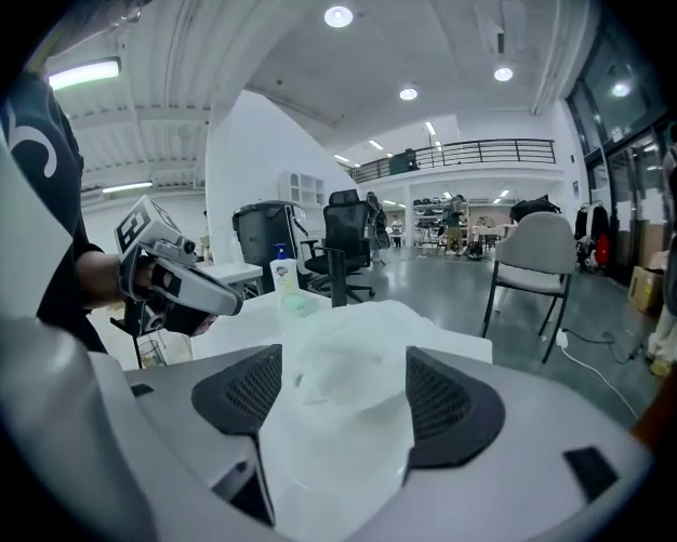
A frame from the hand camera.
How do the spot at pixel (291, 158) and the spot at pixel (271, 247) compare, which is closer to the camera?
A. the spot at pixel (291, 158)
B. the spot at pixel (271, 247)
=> B. the spot at pixel (271, 247)
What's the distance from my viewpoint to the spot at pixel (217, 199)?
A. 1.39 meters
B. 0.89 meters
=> A. 1.39 meters
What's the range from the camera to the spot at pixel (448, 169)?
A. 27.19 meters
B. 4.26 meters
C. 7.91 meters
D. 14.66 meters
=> B. 4.26 meters
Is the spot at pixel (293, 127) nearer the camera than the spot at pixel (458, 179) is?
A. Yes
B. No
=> A. Yes
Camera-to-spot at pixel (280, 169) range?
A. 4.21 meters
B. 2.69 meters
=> B. 2.69 meters
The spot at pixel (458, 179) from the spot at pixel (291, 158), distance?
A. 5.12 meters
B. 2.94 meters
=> A. 5.12 meters
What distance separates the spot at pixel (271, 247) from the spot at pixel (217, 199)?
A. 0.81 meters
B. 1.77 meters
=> A. 0.81 meters
